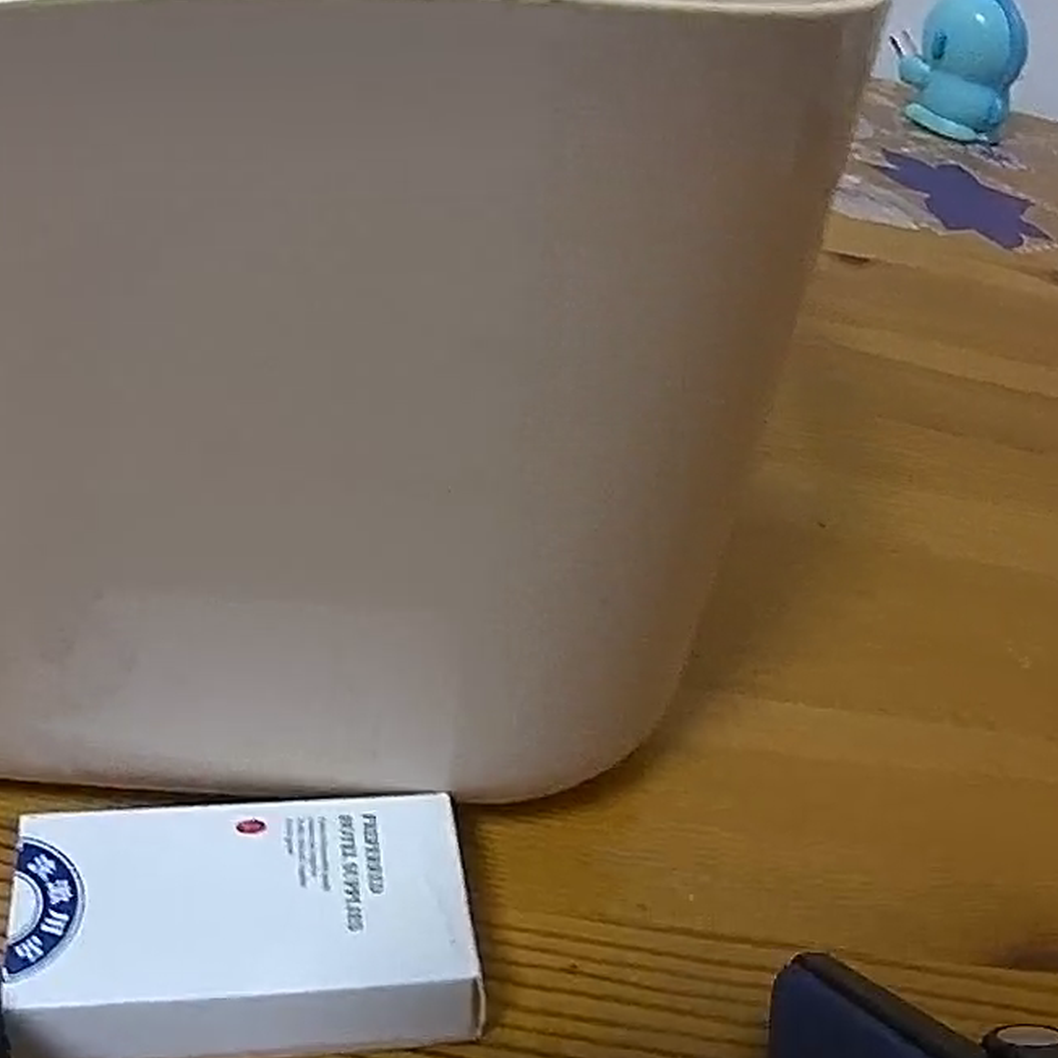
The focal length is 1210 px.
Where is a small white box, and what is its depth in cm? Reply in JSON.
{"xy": [179, 932], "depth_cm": 14.3}
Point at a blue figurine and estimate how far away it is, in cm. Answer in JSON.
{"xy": [971, 54], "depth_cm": 39.8}
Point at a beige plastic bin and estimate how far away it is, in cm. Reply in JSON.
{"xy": [196, 303], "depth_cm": 10.5}
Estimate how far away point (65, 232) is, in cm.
9.9
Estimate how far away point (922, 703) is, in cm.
19.8
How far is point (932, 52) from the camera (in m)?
0.41
